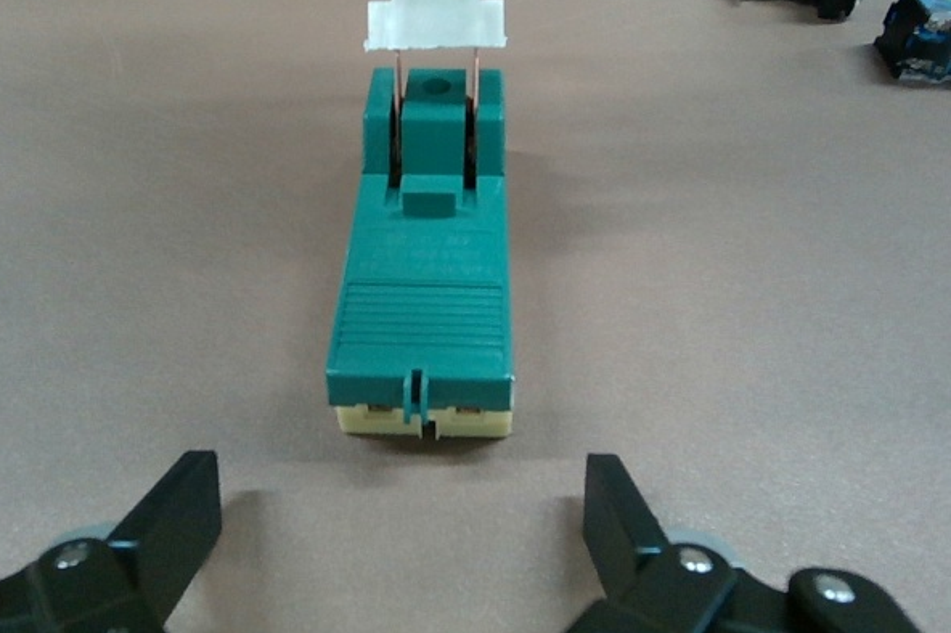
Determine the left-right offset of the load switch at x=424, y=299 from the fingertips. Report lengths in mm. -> right: 6
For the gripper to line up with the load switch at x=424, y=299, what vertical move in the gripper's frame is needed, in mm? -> up: 52
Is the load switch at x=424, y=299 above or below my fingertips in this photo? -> above
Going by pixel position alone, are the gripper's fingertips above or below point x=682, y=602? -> above
